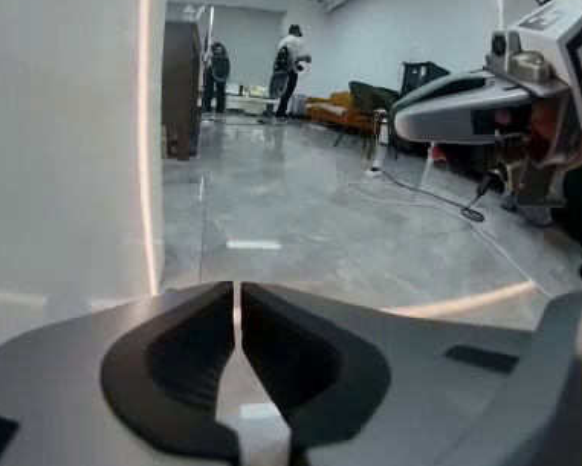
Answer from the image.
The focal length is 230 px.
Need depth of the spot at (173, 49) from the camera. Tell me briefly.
Around 80.1 centimeters.

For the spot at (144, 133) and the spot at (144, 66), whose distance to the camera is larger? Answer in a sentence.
The spot at (144, 133) is more distant.

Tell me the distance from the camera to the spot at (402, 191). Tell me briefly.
Around 130.4 centimeters.

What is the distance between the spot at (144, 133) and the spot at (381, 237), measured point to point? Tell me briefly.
Just about 77.2 centimeters.

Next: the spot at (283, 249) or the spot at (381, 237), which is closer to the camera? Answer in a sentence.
That's the spot at (283, 249).

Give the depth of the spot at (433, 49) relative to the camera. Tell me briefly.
Somewhere near 230.7 centimeters.

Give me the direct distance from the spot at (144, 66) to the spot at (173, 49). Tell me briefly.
Looks like 99.8 centimeters.

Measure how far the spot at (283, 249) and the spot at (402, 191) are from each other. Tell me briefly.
Estimated: 96.0 centimeters.

